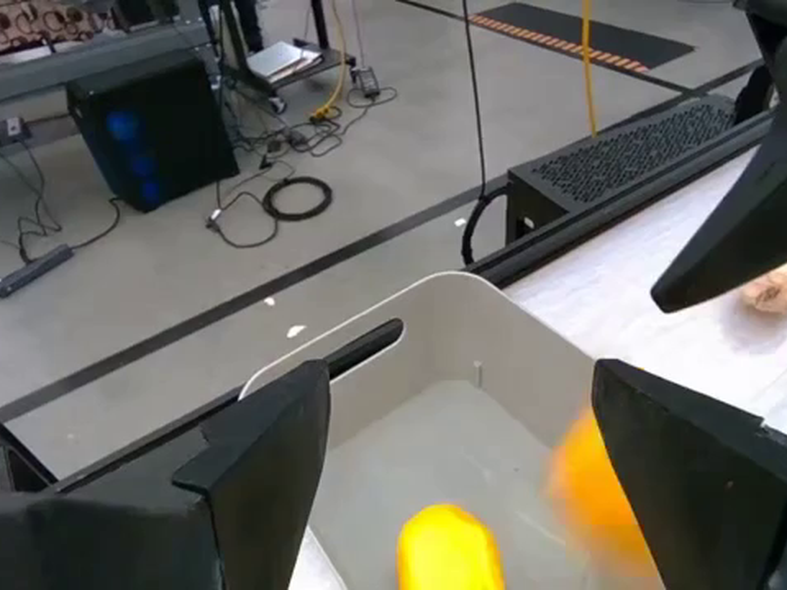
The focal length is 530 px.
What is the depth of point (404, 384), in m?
0.312
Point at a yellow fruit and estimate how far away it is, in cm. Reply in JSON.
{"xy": [446, 543], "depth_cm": 22.4}
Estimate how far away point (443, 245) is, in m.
1.859
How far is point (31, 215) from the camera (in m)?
2.273
